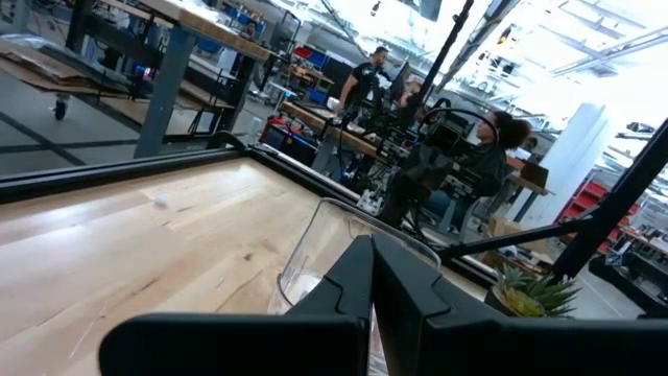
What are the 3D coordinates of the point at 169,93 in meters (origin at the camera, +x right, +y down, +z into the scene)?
(-0.709, -0.415, 1.426)

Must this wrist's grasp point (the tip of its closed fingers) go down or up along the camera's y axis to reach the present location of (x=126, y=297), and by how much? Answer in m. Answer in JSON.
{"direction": "down", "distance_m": 0.074}

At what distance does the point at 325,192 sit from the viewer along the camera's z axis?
0.784 m

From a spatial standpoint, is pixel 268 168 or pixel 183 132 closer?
pixel 268 168

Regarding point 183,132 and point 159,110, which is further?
point 183,132

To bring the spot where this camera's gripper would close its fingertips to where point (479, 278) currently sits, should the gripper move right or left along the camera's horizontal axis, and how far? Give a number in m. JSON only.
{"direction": "right", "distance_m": 0.301}

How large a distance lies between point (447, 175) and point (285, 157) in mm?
464

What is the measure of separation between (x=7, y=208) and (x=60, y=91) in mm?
1784

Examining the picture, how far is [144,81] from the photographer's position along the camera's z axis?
1.967 meters

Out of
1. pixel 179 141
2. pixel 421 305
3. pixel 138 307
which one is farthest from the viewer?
pixel 179 141

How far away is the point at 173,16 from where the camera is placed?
1.268 m

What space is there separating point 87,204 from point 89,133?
2.488 m

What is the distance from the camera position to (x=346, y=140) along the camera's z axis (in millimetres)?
2374

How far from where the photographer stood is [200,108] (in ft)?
6.113

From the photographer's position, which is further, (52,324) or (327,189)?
(327,189)

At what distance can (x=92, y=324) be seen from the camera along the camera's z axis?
257mm

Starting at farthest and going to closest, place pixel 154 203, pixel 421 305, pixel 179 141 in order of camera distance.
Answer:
pixel 179 141, pixel 154 203, pixel 421 305

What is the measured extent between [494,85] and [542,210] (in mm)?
1753

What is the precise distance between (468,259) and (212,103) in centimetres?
166.1

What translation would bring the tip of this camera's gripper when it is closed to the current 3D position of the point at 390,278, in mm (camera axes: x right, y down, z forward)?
(3, 1, -31)

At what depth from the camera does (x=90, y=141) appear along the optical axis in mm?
2249

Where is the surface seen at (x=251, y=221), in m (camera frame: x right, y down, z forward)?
(-0.131, 0.047, 0.516)

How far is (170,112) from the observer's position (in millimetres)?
1472

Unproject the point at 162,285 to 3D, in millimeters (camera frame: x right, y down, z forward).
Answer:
(-168, 91, 323)

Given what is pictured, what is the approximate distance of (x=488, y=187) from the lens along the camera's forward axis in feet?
8.093

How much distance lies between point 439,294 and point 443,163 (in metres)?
0.521

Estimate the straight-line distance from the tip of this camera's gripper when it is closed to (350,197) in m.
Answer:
0.730
